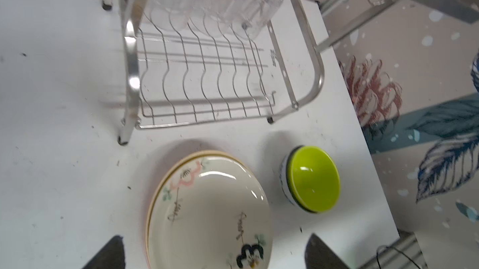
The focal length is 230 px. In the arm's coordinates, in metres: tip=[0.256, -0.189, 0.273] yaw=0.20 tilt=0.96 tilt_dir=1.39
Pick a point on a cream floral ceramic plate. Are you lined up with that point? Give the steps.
Cream floral ceramic plate: at (209, 237)
Spot straight below the gripper: (120, 226)
Offset right in the picture ≈ 0.122 m
Offset up in the picture ≈ -0.016 m
Picture right, in the arm's axes = (cos(yaw), sin(yaw)) = (cos(0.20), sin(0.20)) = (0.980, 0.199)
Picture up, in the arm's axes = (-sin(yaw), cos(yaw)) = (-0.199, 0.980)
Move = offset right * picture right + offset up * picture up = 0.122 * (0.980, 0.199) + (-0.016) * (-0.199, 0.980) = (0.123, 0.009) m
New position = tip + move = (0.256, -0.189) + (0.123, 0.009) = (0.379, -0.180) m
Distance to move = sqrt(0.123^2 + 0.009^2) = 0.123 m
Lined up (within 0.02 m)? 0.123 >= 0.02, so no
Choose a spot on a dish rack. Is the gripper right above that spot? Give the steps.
Dish rack: at (198, 78)
Spot straight below the gripper: (120, 226)
Offset right in the picture ≈ 0.107 m
Offset up in the picture ≈ 0.244 m
Picture right, in the arm's axes = (cos(yaw), sin(yaw)) = (cos(0.20), sin(0.20)) = (0.980, 0.199)
Picture up, in the arm's axes = (-sin(yaw), cos(yaw)) = (-0.199, 0.980)
Move = offset right * picture right + offset up * picture up = 0.107 * (0.980, 0.199) + 0.244 * (-0.199, 0.980) = (0.056, 0.260) m
New position = tip + move = (0.256, -0.189) + (0.056, 0.260) = (0.312, 0.071) m
Distance to move = sqrt(0.056^2 + 0.260^2) = 0.266 m
Lined up (within 0.02 m)? 0.266 >= 0.02, so no
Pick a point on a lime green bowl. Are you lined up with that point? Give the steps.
Lime green bowl: at (309, 177)
Spot straight below the gripper: (120, 226)
Offset right in the picture ≈ 0.338 m
Offset up in the picture ≈ 0.077 m
Picture right, in the arm's axes = (cos(yaw), sin(yaw)) = (cos(0.20), sin(0.20)) = (0.980, 0.199)
Picture up, in the arm's axes = (-sin(yaw), cos(yaw)) = (-0.199, 0.980)
Move = offset right * picture right + offset up * picture up = 0.338 * (0.980, 0.199) + 0.077 * (-0.199, 0.980) = (0.316, 0.143) m
New position = tip + move = (0.256, -0.189) + (0.316, 0.143) = (0.572, -0.046) m
Distance to move = sqrt(0.316^2 + 0.143^2) = 0.347 m
Lined up (within 0.02 m)? 0.347 >= 0.02, so no
